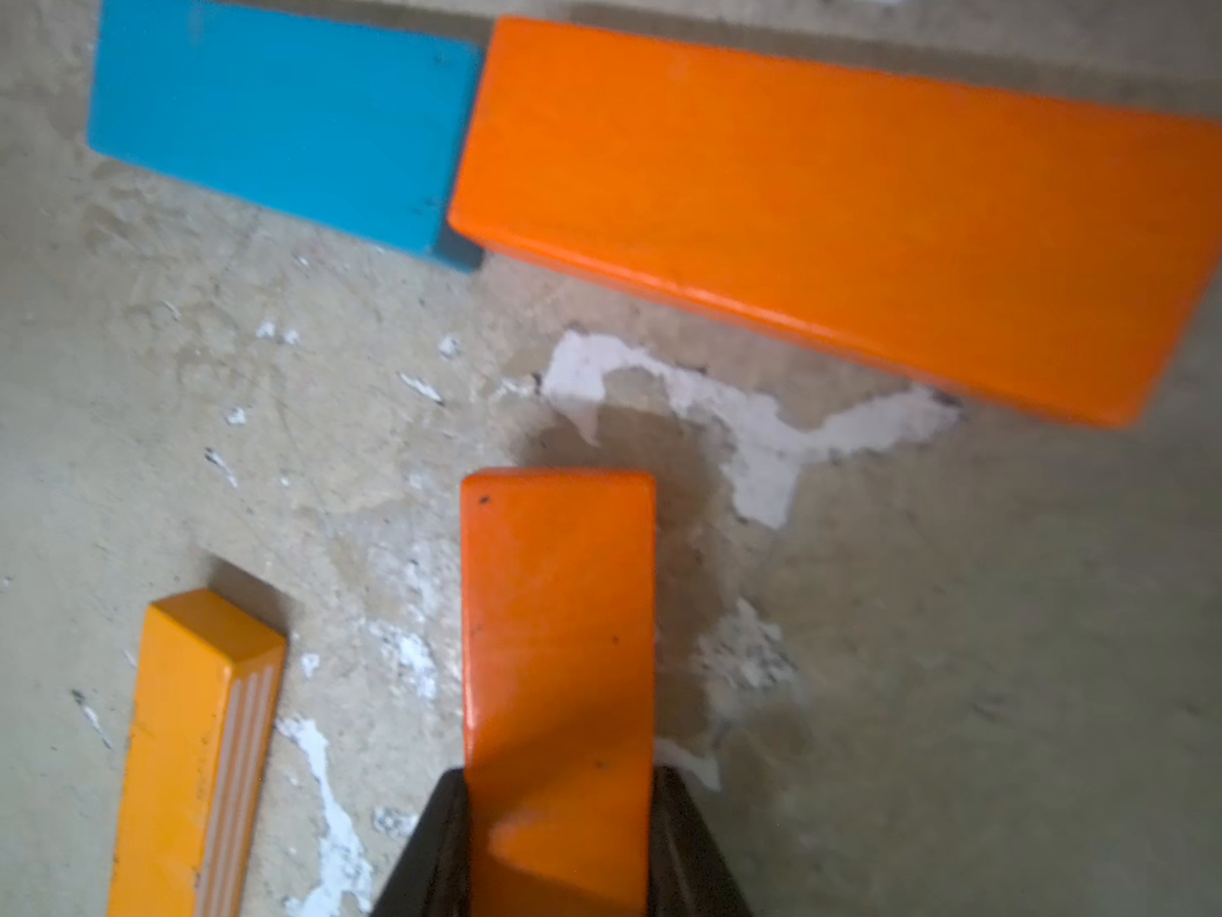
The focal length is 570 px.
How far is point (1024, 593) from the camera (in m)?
0.076
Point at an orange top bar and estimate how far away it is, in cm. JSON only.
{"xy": [860, 214], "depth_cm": 6.7}
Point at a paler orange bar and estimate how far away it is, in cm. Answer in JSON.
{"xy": [199, 779], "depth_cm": 12.1}
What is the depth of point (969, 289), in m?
0.063
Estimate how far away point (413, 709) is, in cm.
11.6
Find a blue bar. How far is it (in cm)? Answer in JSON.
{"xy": [284, 118], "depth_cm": 9.6}
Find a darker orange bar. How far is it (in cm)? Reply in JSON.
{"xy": [559, 622], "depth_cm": 8.3}
